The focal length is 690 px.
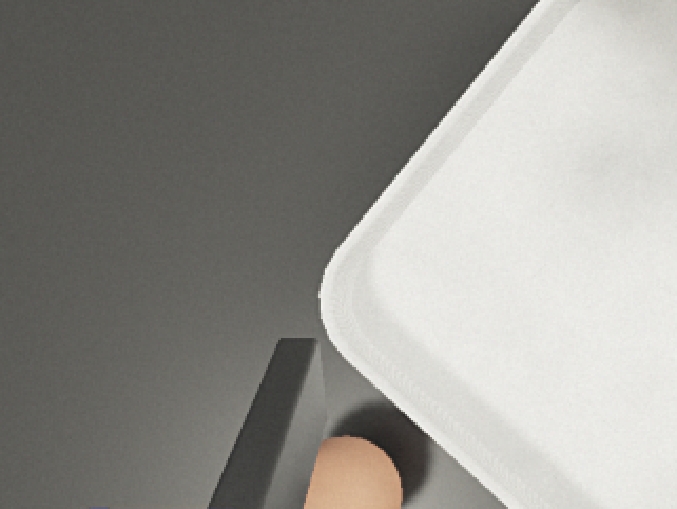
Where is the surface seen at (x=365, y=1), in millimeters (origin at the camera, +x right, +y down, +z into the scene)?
(12, -88, 255)

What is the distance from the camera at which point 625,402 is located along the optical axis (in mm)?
216

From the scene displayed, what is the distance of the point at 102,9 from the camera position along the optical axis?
0.289m

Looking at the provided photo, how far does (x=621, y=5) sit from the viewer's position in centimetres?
22.2

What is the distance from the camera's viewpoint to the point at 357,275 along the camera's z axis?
24.9 centimetres

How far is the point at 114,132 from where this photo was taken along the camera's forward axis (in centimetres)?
28.6

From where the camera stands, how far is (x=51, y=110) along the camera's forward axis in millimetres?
296

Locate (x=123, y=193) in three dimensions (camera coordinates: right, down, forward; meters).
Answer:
(-0.079, -0.022, 0.284)

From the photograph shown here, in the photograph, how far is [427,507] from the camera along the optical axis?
0.241 m

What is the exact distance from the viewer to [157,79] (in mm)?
281
